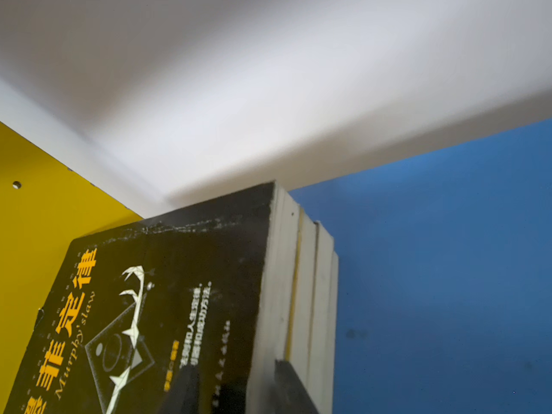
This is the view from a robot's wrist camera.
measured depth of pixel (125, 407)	107 millimetres
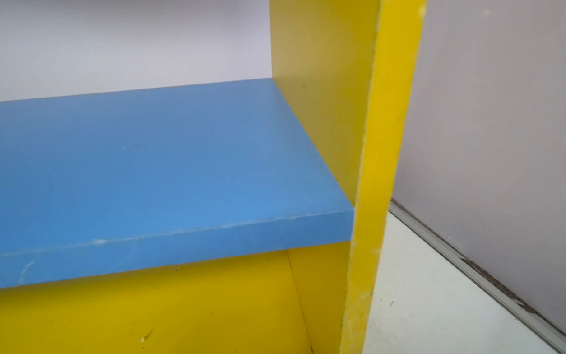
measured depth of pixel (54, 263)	90 millimetres
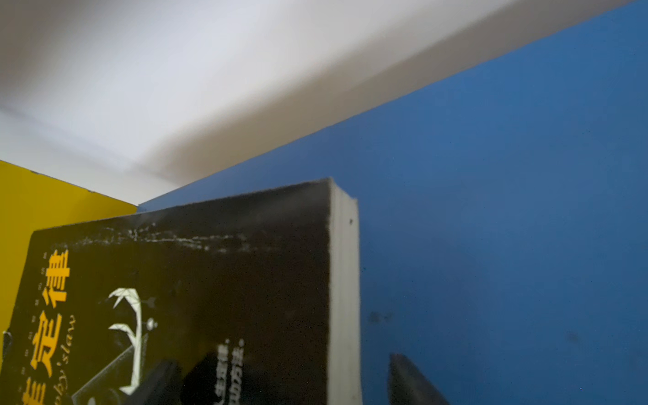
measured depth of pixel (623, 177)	113 millimetres
